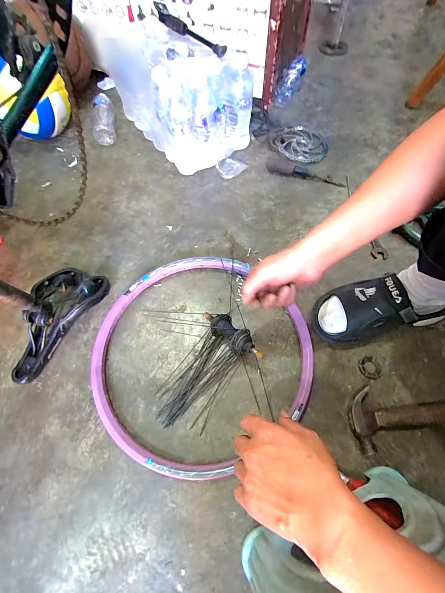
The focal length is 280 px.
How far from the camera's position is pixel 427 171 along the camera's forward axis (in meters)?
0.326

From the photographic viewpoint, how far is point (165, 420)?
49.5cm

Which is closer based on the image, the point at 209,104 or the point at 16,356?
the point at 16,356

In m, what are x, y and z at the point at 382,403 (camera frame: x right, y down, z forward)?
(0.288, 0.193, 0.500)

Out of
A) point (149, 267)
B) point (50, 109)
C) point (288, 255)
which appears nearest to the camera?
point (288, 255)

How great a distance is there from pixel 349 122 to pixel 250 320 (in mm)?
737

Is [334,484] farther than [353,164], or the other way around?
[353,164]

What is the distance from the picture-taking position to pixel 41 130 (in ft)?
2.570

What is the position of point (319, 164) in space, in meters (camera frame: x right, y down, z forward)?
(0.271, -0.368, 0.773)

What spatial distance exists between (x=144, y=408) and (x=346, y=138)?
0.914 meters

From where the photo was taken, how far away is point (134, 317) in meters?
0.586

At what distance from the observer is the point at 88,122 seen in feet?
2.894

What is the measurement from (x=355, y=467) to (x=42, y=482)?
52.1cm

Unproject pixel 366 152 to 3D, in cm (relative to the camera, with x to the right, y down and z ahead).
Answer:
(42.1, -42.0, 80.9)

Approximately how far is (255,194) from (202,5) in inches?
20.04

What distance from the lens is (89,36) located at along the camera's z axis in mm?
878

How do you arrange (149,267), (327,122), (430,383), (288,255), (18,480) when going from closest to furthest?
(288,255) < (18,480) < (430,383) < (149,267) < (327,122)

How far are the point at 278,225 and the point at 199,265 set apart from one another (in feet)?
0.747

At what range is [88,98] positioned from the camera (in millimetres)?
911

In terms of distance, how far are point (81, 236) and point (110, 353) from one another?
1.032ft

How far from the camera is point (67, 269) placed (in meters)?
0.613

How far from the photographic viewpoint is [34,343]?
535 mm

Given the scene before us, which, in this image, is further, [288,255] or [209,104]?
[209,104]
